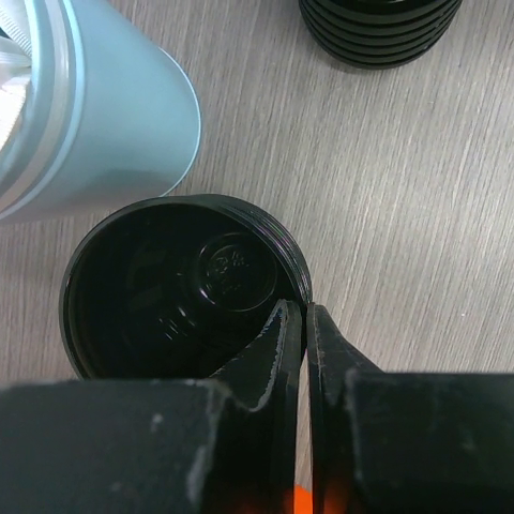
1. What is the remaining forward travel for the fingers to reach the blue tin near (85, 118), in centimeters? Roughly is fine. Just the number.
4
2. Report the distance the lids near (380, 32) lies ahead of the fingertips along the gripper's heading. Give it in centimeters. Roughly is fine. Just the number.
12
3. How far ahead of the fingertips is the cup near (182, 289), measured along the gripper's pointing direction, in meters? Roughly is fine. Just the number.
0.04
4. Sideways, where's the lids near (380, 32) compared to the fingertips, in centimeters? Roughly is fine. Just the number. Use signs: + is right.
4
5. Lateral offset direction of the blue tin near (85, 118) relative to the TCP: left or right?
left
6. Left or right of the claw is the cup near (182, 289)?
left
